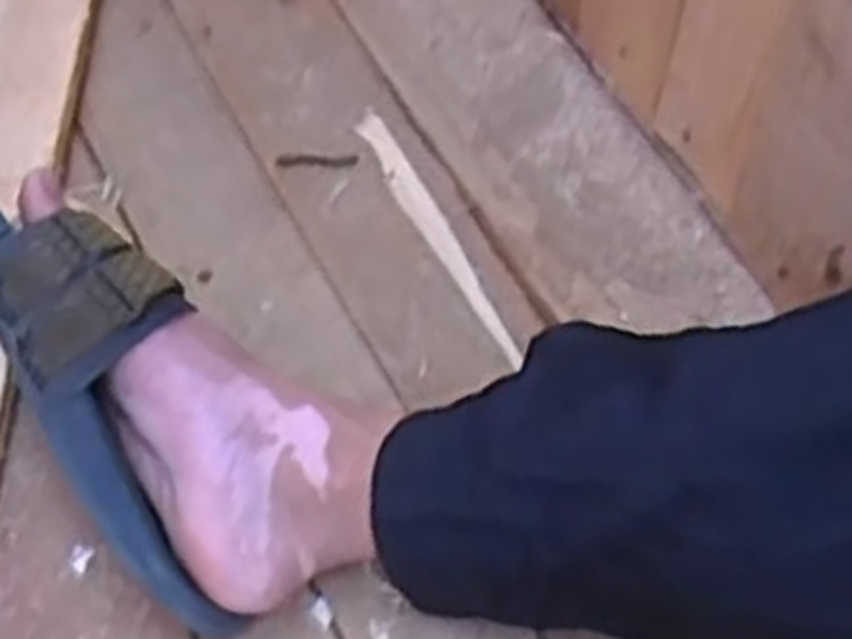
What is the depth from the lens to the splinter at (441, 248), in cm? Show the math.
Opposite edges: (361, 118), (521, 364)
True size parallel to the image plane ≈ 17.0 cm
Size in the image = √((521 − 361)² + (364 − 118)²) = 293 px
Focal length ≈ 1440 px
Depth = focal length × true size ÷ size in the image = 1440 × 17.0 ÷ 293 = 83.5 cm
